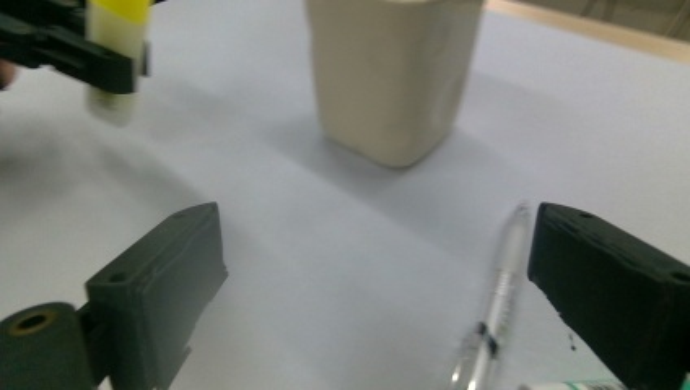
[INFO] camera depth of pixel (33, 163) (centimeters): 25.2
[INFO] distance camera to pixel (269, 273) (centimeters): 18.4
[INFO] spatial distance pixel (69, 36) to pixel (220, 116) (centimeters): 11.8
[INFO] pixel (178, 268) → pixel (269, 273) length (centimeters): 11.9
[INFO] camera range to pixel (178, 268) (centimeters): 6.8
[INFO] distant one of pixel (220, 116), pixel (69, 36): pixel (220, 116)
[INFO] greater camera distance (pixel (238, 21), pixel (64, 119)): pixel (238, 21)
